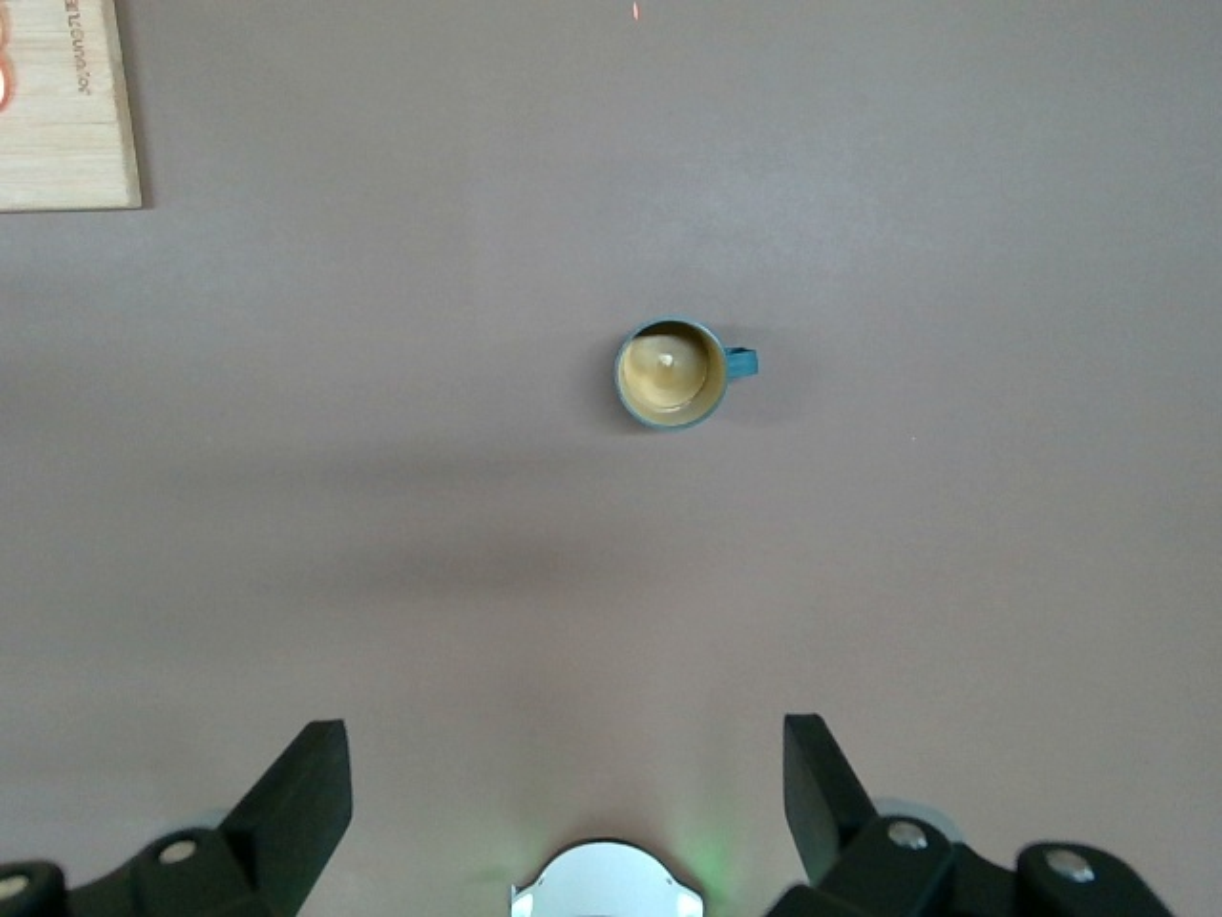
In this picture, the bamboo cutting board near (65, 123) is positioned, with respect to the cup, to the left.
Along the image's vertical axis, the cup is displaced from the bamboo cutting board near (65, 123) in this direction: down.
